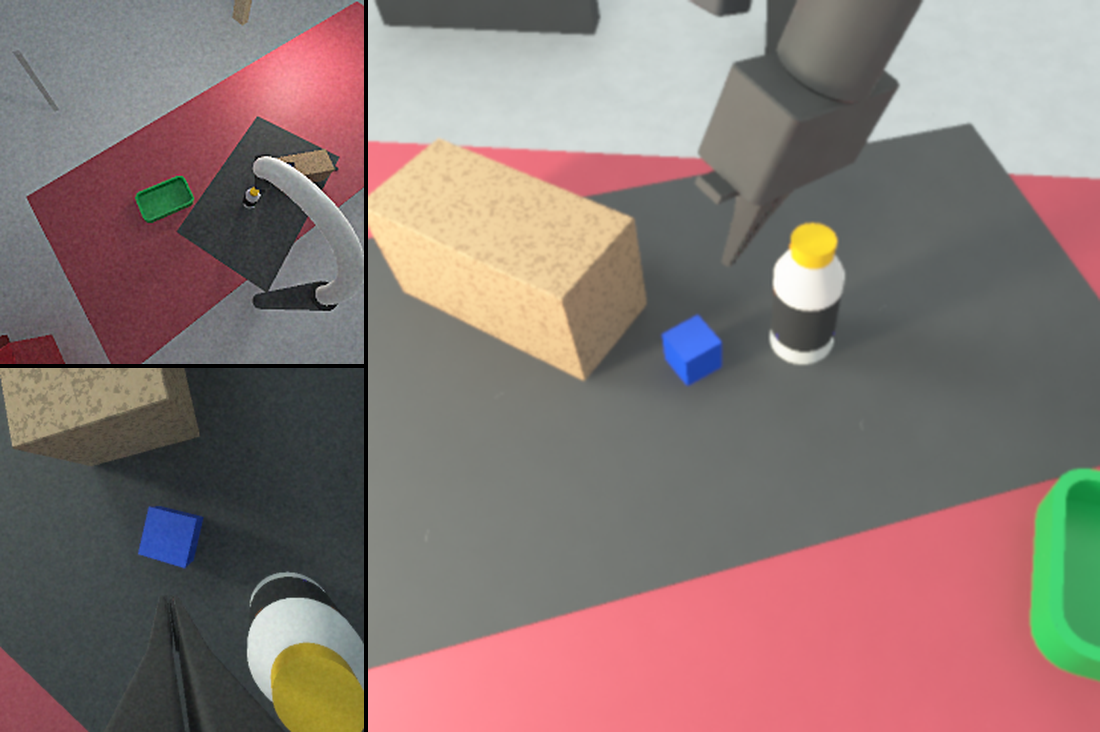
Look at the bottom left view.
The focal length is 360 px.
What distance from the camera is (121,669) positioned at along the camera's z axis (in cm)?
27.7

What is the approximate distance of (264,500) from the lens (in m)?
0.241

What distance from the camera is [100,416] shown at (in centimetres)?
15.7

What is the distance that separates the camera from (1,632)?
0.967ft

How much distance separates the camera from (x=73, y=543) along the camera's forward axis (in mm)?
272

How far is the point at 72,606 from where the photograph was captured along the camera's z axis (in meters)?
0.279

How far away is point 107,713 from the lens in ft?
0.930

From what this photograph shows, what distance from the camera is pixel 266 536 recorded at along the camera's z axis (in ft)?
0.801

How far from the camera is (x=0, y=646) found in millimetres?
297
